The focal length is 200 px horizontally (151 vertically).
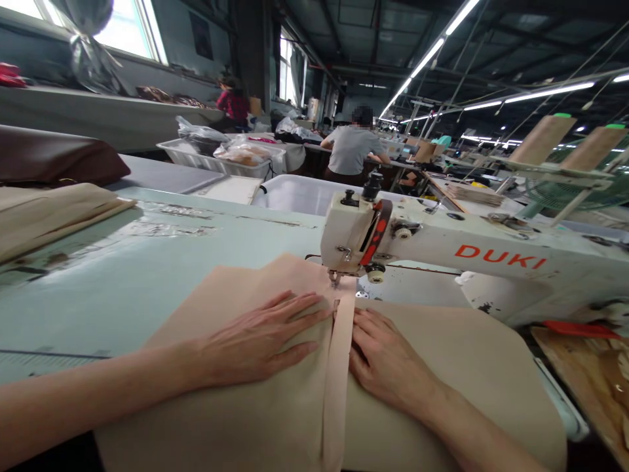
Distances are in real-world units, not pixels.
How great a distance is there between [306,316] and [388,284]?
0.581ft

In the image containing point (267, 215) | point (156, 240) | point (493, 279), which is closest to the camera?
point (493, 279)

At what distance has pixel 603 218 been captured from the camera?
135.7cm

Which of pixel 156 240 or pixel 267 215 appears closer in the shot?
pixel 156 240

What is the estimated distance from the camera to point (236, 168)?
1424mm

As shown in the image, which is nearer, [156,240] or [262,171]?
[156,240]

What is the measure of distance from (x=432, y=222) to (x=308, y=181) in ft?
3.677

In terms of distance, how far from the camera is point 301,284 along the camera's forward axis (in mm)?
350

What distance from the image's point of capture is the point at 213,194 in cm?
74.2

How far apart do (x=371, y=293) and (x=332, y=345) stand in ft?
0.431

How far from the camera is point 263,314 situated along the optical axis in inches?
10.47

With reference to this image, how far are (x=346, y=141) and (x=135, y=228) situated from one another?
1522 millimetres

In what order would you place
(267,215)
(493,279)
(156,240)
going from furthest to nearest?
(267,215)
(156,240)
(493,279)

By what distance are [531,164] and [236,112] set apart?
4.324 m

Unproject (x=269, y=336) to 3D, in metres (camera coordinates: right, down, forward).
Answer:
(-0.047, 0.147, 0.239)

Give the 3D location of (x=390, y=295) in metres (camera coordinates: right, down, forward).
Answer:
(0.136, 0.141, 0.345)

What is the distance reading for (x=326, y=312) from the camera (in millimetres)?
298

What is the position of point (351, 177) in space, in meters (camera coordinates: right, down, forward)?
(0.333, -0.683, 1.751)

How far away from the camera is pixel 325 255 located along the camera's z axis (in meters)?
0.254

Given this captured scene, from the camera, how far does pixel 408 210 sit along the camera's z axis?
0.686 ft

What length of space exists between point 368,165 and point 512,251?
234.7 cm

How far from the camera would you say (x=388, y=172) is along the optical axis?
2.046 metres
